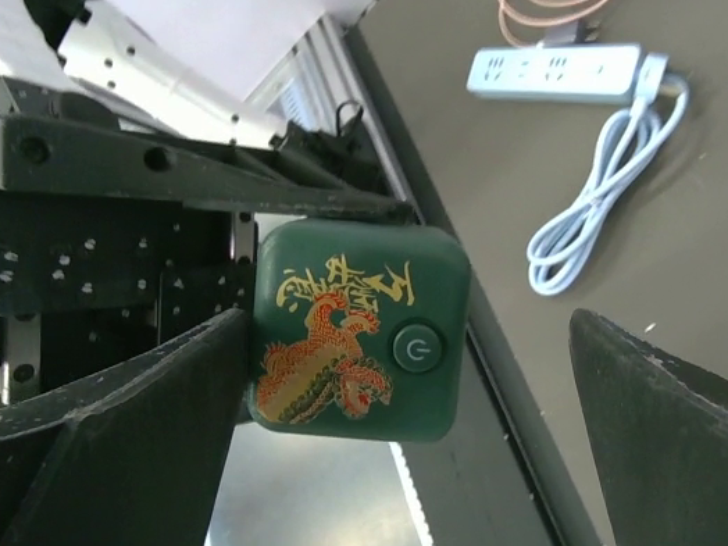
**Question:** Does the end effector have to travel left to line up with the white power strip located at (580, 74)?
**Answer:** no

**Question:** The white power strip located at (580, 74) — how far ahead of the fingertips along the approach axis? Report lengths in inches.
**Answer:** 13.7 in

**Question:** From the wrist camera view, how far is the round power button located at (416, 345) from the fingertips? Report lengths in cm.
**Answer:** 1.0 cm

